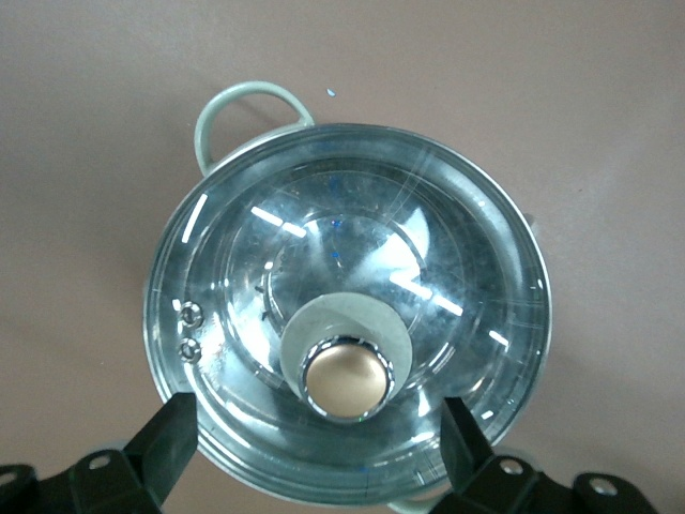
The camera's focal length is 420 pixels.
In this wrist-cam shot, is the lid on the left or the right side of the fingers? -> Right
